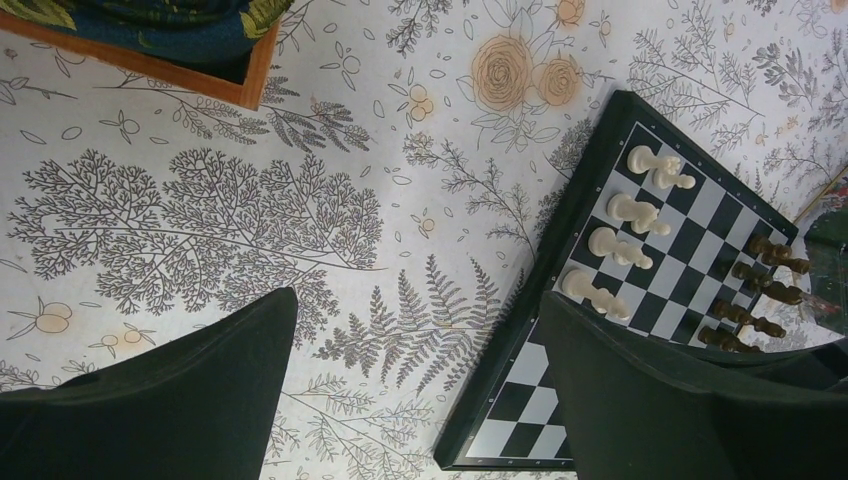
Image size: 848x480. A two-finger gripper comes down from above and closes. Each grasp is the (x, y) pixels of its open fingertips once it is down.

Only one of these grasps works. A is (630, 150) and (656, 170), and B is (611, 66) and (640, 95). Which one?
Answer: A

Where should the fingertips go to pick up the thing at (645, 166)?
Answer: [[631, 148], [656, 172]]

